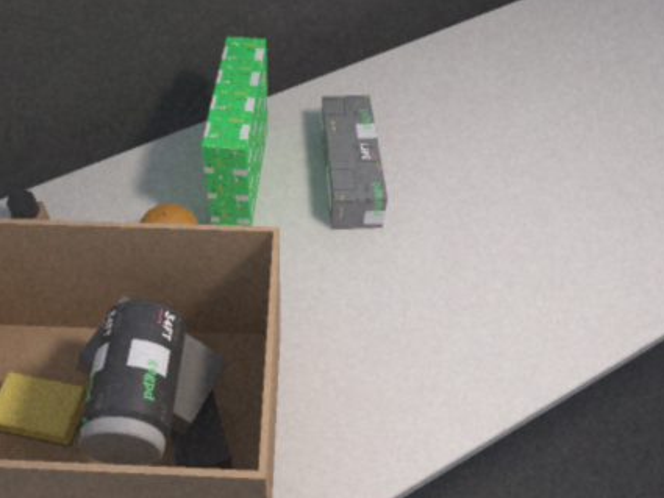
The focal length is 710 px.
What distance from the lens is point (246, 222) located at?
0.977 m

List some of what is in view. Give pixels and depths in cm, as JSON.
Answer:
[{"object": "box", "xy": [352, 163], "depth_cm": 99.8}, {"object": "cylinder", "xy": [22, 205], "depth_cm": 92.6}, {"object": "jar", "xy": [133, 384], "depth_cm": 62.4}, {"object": "sponge", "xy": [38, 409], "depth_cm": 78.9}]

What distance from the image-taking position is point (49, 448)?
79.7cm

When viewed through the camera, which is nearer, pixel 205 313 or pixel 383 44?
pixel 205 313

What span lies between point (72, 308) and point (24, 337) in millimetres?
87

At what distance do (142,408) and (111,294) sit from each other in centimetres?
24.6

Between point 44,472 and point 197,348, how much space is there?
0.223 meters

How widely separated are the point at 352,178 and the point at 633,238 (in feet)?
1.327

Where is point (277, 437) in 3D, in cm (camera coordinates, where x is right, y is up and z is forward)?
(-6.4, -22.0, 82.6)

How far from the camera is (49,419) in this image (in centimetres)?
78.3

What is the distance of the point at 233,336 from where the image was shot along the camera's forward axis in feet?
2.944

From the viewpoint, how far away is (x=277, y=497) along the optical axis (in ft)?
2.579

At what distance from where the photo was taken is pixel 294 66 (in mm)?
1275

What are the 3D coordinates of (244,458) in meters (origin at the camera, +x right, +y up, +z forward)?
(-0.100, -0.239, 0.806)

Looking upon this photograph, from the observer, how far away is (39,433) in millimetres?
778

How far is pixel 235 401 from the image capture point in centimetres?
84.5
